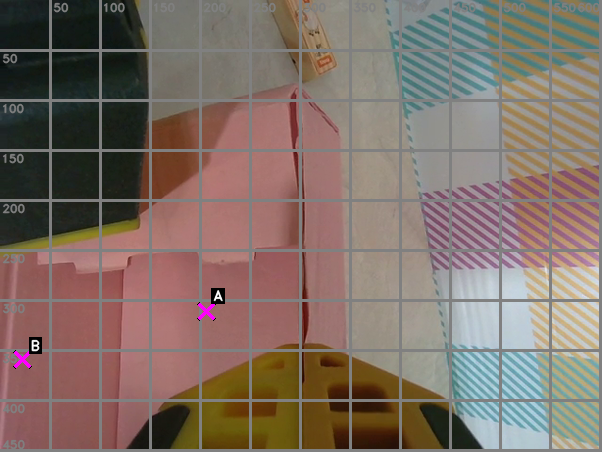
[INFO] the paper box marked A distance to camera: 16 cm
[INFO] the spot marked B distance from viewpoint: 13 cm
